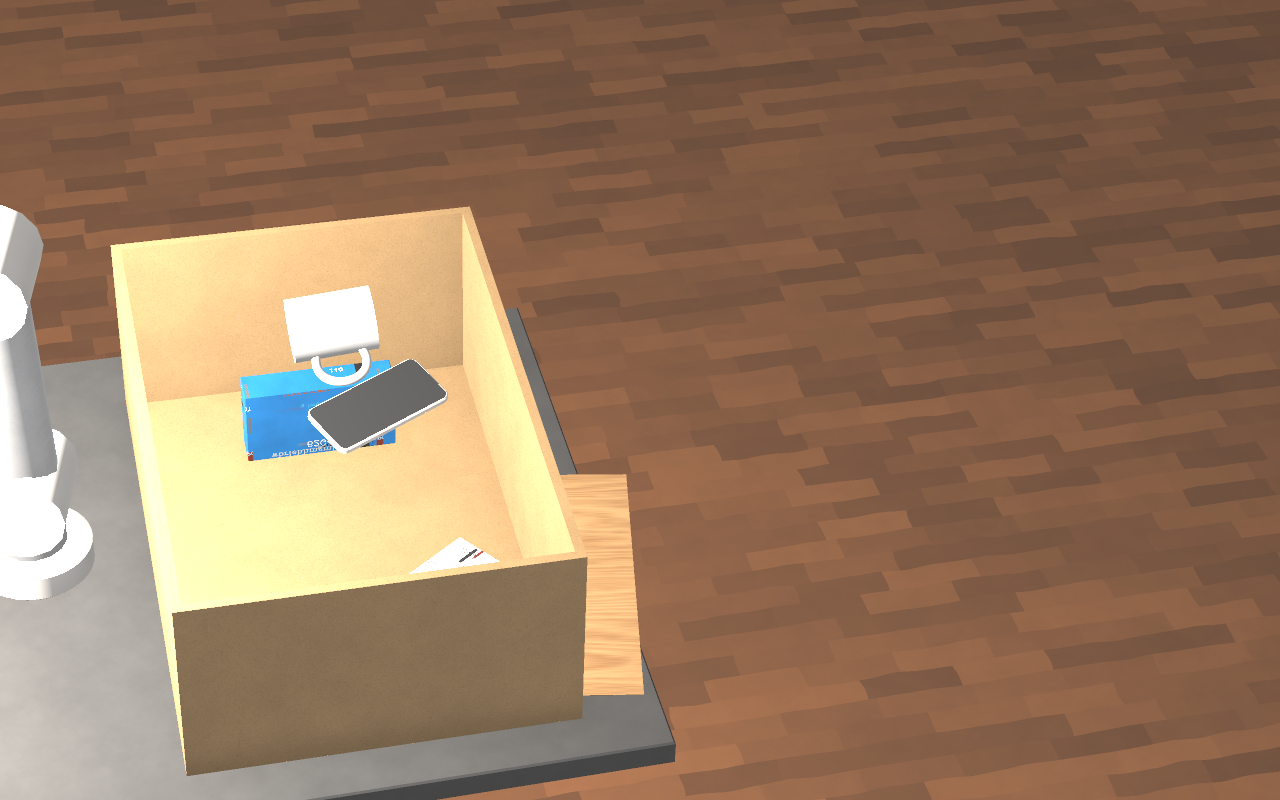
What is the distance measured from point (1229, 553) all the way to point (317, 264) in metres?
1.578

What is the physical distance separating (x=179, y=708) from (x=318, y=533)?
0.364m

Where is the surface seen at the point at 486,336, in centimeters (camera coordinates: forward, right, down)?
(315.7, -16.9, -7.0)

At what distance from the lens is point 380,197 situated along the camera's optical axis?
15.662 ft

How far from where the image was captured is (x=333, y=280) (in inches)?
127.33

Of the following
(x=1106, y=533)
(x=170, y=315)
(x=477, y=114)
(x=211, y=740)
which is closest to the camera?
(x=211, y=740)

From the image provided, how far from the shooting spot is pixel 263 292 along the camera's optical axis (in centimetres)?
322.2

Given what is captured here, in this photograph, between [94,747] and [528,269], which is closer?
[94,747]

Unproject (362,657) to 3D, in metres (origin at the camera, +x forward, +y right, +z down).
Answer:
(2.789, -0.270, 0.250)

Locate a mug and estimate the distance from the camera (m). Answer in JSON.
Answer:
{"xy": [333, 329], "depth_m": 3.147}

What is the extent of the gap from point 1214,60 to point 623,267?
1.271 metres

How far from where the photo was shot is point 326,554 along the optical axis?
308.9 centimetres

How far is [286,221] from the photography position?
15.456 feet

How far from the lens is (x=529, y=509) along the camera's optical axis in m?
3.015

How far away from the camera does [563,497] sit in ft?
9.330

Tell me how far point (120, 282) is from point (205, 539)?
0.292 meters

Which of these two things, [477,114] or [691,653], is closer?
[691,653]

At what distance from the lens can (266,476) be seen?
10.451ft
